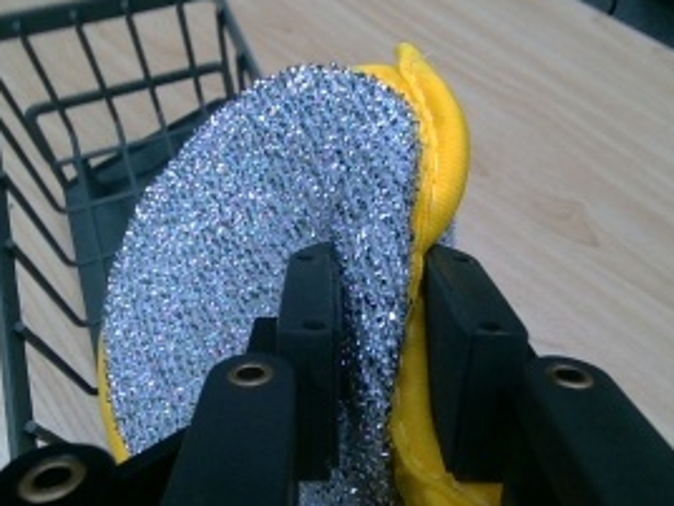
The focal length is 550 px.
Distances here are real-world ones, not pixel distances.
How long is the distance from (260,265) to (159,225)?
3.7 centimetres

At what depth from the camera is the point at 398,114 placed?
0.093 meters

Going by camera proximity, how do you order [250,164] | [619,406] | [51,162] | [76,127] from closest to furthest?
[619,406], [250,164], [51,162], [76,127]

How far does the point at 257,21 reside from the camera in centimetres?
36.4

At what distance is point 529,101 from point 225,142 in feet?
0.864

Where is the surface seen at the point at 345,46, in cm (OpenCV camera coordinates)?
(0.6, -13.2, 35.4)

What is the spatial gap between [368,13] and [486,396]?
34.9 cm

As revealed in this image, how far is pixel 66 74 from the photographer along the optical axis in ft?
1.073

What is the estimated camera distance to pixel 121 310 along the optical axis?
131 millimetres

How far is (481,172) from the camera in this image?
0.300 metres

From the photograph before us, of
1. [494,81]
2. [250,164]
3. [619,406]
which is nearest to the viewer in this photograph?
[619,406]

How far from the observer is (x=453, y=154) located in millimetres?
96

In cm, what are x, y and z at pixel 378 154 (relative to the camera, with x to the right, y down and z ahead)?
(0.7, -1.6, 9.3)

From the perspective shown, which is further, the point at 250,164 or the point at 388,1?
the point at 388,1

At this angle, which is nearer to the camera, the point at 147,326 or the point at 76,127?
the point at 147,326

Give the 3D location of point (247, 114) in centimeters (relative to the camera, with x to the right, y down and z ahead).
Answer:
(-1.9, -2.9, 11.5)

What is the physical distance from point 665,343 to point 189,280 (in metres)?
0.226

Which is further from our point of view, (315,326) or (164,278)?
(164,278)

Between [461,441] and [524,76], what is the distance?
0.316 metres

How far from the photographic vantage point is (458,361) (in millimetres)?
75

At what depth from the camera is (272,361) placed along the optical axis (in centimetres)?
7.2

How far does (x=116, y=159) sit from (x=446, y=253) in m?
0.213

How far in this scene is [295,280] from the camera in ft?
0.283
